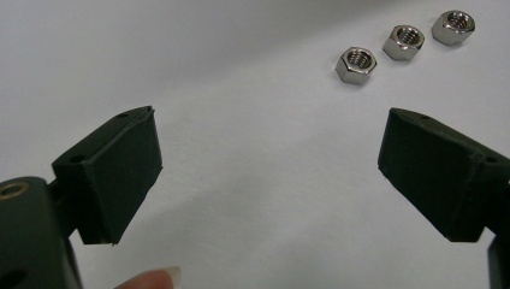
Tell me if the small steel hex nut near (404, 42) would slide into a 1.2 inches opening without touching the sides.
yes
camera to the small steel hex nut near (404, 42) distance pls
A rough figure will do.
7 inches
